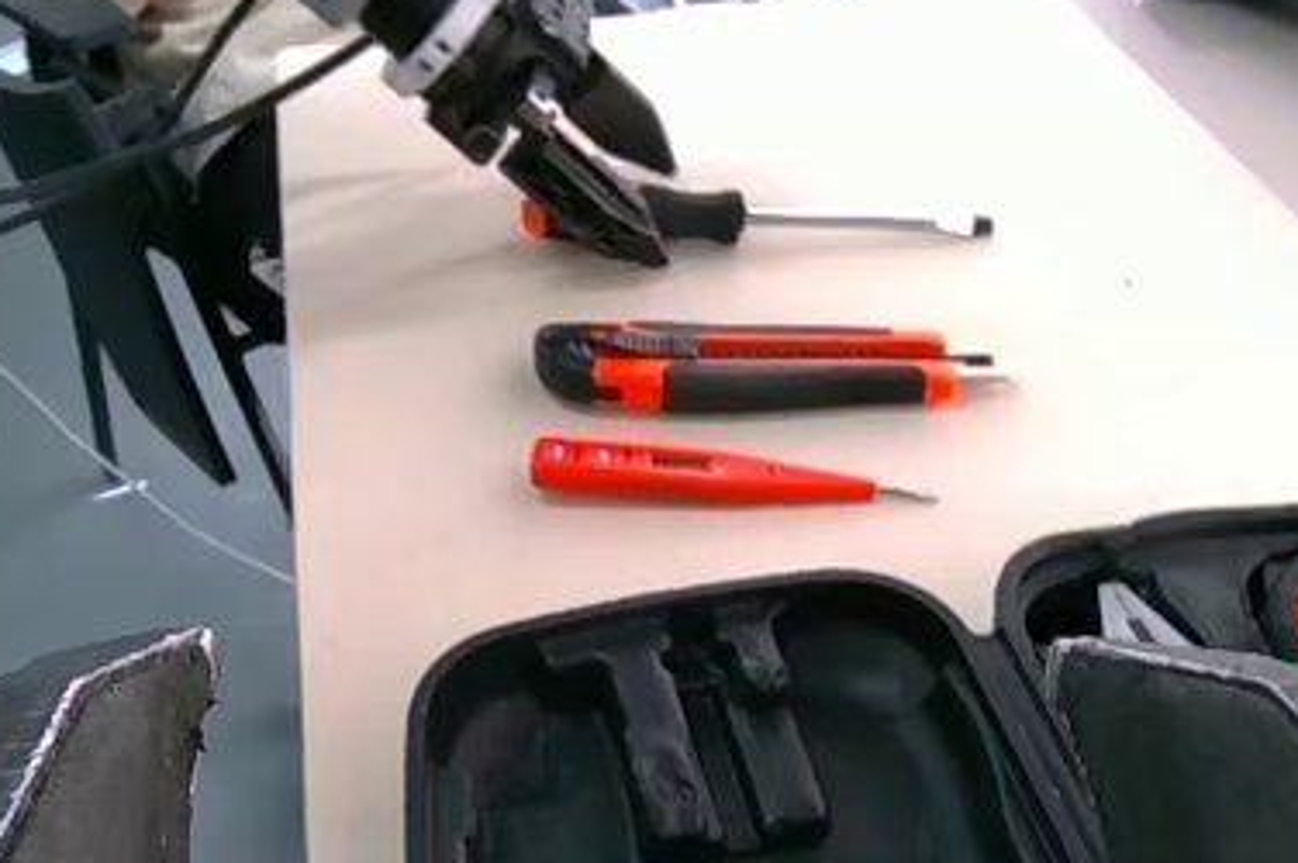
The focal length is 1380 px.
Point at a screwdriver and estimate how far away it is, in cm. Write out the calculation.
Pixel: (643, 471)
Opposite edges: (533, 463), (929, 496)
Span in the image = √((929 - 533)² + (496 - 463)²) = 397 px
True span ≈ 12.0 cm
Distance from the camera = focal length × true span / span in the image = 1380 × 12.0 / 397 = 41.7 cm
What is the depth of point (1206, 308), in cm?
47.5
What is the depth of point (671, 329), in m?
0.456
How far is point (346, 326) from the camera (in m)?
0.501
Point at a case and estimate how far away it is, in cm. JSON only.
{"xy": [719, 823], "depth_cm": 31.7}
